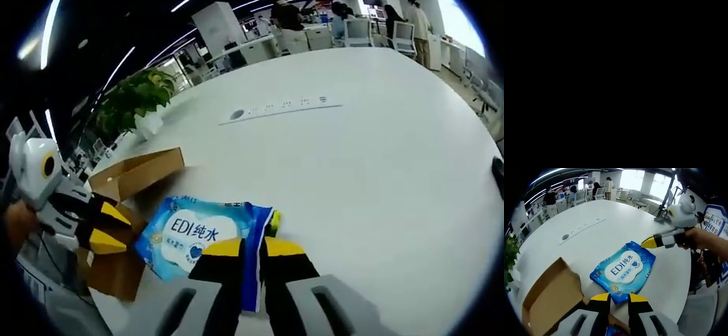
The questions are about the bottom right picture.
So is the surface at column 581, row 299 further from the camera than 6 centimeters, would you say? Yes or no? Yes
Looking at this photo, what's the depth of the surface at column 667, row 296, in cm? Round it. About 17 centimeters
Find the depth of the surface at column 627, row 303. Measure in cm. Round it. About 16 centimeters
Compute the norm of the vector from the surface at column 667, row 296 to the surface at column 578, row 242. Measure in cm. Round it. About 39 centimeters
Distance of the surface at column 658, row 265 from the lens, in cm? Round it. About 25 centimeters
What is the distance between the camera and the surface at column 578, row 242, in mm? About 286 millimeters
